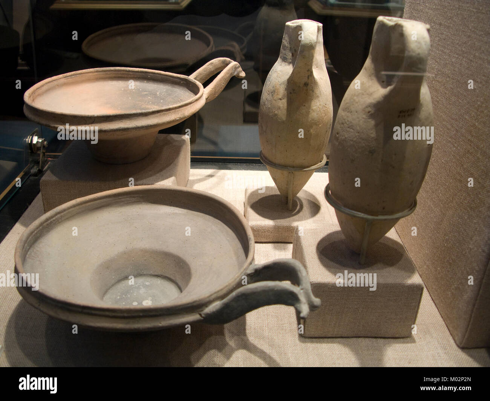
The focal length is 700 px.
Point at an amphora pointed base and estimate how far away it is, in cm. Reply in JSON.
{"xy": [363, 224], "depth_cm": 67.5}
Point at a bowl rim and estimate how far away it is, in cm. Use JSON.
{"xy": [129, 310], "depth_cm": 56.2}
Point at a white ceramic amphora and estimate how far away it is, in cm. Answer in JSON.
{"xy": [375, 126], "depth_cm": 61.2}
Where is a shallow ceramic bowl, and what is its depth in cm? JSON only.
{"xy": [152, 261], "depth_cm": 70.2}
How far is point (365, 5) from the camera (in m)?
0.964
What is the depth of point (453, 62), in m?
0.711
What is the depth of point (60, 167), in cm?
83.7
